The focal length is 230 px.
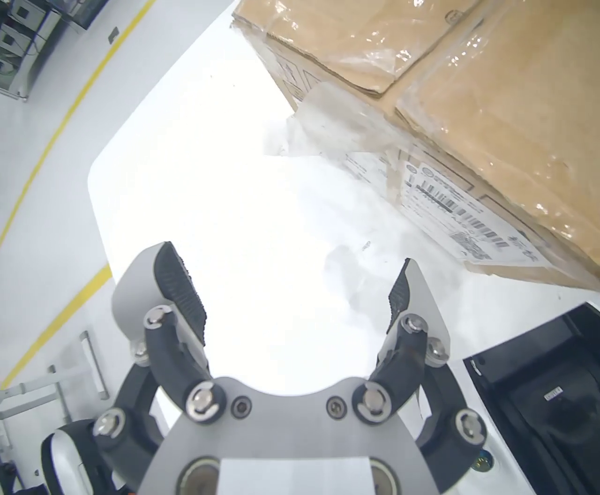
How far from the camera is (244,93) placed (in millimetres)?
322

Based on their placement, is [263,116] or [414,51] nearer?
[414,51]

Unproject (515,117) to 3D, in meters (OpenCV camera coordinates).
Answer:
(0.090, -0.053, 0.082)

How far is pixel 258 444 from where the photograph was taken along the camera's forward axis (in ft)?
0.170

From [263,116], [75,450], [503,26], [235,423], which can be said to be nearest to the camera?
[235,423]

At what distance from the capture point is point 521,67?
0.080 metres

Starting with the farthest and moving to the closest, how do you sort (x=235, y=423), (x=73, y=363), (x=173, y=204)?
(x=73, y=363) > (x=173, y=204) > (x=235, y=423)

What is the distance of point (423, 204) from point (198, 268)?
1.021ft

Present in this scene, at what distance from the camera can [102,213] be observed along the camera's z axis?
44.8 centimetres

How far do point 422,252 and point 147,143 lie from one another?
48.1cm

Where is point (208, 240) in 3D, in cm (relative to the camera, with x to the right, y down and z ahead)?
(-12.7, -1.4, 34.2)

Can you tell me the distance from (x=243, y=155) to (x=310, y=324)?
9.88 inches

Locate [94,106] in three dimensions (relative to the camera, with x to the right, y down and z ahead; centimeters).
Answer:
(-143.9, -104.9, 151.6)

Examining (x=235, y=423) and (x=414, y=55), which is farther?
(x=414, y=55)

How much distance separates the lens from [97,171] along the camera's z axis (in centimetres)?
46.2

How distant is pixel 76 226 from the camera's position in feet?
5.024

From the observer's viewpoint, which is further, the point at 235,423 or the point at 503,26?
the point at 503,26

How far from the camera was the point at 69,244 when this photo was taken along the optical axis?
1561 mm

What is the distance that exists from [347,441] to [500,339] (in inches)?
9.79

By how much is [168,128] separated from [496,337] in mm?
542

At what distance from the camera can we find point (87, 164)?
1.511 meters

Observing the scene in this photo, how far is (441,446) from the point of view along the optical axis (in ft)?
0.199

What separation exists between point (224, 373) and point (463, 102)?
0.383m
